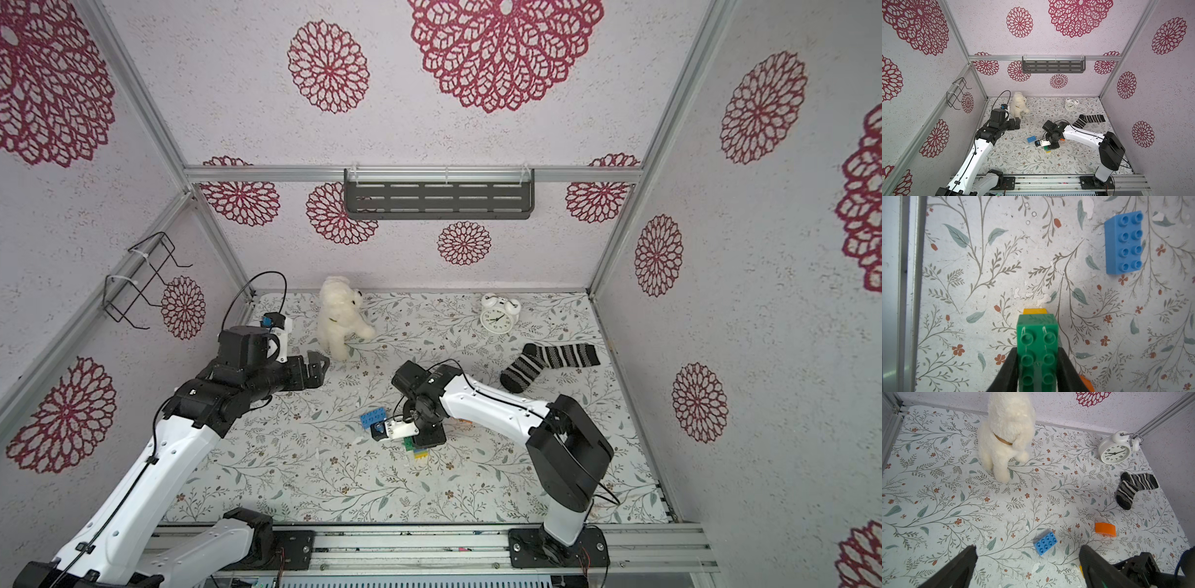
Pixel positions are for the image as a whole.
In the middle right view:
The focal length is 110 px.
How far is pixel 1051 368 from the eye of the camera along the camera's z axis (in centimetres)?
8.5

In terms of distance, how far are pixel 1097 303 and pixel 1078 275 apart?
0.049 metres

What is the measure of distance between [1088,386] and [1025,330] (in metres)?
0.181

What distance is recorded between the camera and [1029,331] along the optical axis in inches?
3.05

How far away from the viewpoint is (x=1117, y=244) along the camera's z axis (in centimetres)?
13.3

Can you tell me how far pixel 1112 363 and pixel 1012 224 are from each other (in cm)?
25.5

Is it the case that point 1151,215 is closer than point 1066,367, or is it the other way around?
point 1066,367

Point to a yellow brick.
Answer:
(1034, 311)

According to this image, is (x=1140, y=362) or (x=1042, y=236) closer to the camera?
(x=1042, y=236)

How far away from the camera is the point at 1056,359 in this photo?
8.4 centimetres

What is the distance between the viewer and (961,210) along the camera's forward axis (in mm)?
131

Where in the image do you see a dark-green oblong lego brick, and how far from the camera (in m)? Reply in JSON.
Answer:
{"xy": [1036, 331], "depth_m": 0.079}

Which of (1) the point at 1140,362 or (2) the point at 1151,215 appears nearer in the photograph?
(2) the point at 1151,215

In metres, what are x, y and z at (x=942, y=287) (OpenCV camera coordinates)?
(-0.128, -0.005, 0.146)

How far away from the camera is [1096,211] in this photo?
14.1cm

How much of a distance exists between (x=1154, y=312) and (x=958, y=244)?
299 millimetres

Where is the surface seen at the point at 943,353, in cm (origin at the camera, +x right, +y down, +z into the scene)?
(-14.2, 8.6, 16.5)

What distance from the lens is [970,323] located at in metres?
0.158

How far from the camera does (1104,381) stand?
0.193 m
